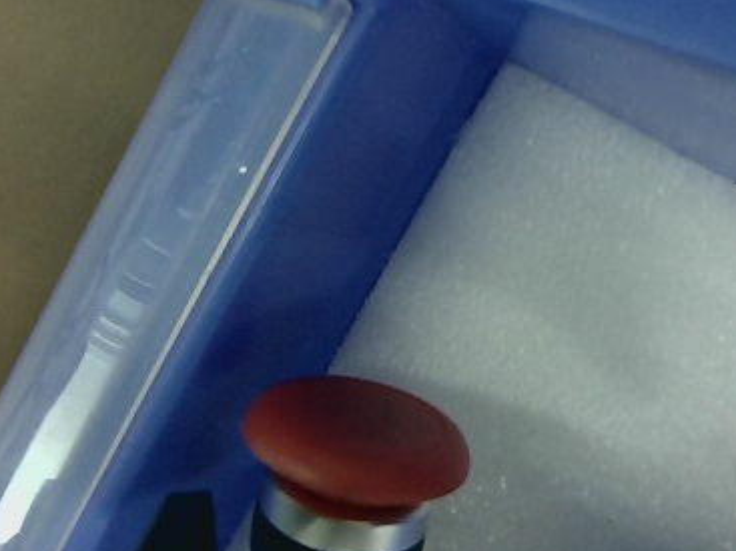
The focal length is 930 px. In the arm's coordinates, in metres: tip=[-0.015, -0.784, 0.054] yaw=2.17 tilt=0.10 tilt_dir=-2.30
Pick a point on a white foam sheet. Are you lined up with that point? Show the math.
White foam sheet: at (654, 351)
Where the gripper would land: (483, 468)
Gap right in the picture ≈ 0.034 m
Gap up in the picture ≈ 0.023 m
Picture right, in the arm's axes = (cos(yaw), sin(yaw)) = (cos(2.17), sin(2.17)) = (-0.564, 0.826)
Picture up, in the arm's axes = (-sin(yaw), cos(yaw)) = (-0.826, -0.564)
Move = gap right * picture right + gap up * picture up = 0.034 * (-0.564, 0.826) + 0.023 * (-0.826, -0.564) = (-0.038, 0.015) m
New position = tip + move = (-0.015, -0.784) + (-0.038, 0.015) = (-0.053, -0.769) m
Distance to move = sqrt((-0.038)^2 + 0.015^2) = 0.041 m
Lined up (within 0.02 m)? 0.041 >= 0.02, so no
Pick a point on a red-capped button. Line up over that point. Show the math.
Red-capped button: at (355, 447)
Where the gripper would land: (483, 468)
Gap right in the picture ≈ -0.022 m
Gap up in the picture ≈ 0.016 m
Picture right, in the arm's axes = (cos(yaw), sin(yaw)) = (cos(2.17), sin(2.17)) = (-0.564, 0.826)
Picture up, in the arm's axes = (-sin(yaw), cos(yaw)) = (-0.826, -0.564)
Move = gap right * picture right + gap up * picture up = -0.022 * (-0.564, 0.826) + 0.016 * (-0.826, -0.564) = (-0.001, -0.027) m
New position = tip + move = (-0.015, -0.784) + (-0.001, -0.027) = (-0.016, -0.811) m
Distance to move = sqrt((-0.001)^2 + (-0.027)^2) = 0.027 m
Lined up before moving (within 0.02 m)? 0.027 >= 0.02, so no
